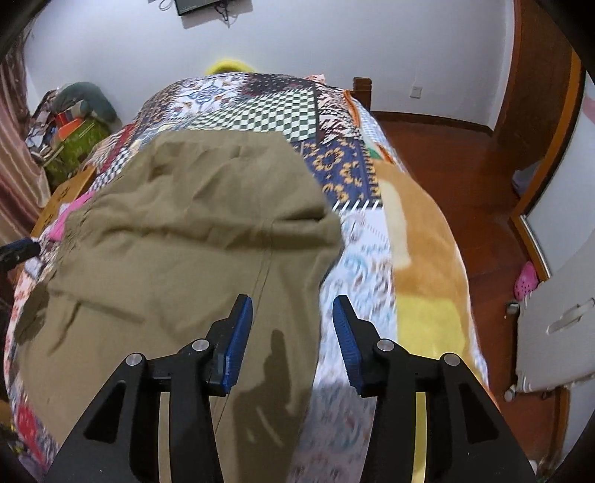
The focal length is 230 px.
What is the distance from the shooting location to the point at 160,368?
0.06 metres

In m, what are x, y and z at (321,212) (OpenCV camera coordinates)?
(0.026, -0.029, 0.192)

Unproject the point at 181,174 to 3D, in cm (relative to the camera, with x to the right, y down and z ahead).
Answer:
(-12.9, -8.6, 24.2)

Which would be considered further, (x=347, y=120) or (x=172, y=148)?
(x=347, y=120)

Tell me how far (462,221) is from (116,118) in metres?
2.32

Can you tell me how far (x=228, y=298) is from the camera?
16.8cm

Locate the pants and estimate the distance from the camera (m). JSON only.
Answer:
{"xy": [179, 242], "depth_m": 0.198}

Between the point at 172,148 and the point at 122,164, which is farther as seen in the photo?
the point at 122,164

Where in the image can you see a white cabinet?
(558,320)

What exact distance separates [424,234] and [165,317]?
252 millimetres

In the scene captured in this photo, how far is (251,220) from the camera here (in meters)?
0.19

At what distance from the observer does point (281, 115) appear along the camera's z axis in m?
0.38

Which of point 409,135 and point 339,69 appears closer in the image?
point 339,69

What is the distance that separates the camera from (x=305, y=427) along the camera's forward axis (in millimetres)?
118

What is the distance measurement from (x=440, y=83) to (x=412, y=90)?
26.1cm

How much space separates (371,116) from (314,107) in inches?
11.59

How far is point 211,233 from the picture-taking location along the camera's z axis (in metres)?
0.20

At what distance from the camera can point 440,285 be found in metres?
0.19

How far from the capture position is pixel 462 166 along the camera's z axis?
1.09 metres
